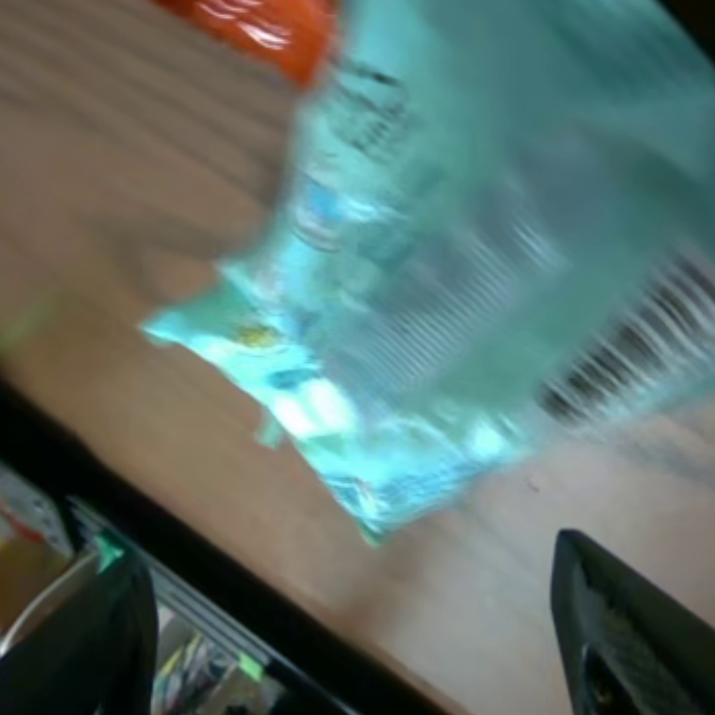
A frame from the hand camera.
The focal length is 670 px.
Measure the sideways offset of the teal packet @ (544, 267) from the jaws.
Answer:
It comes to 24 mm to the right.
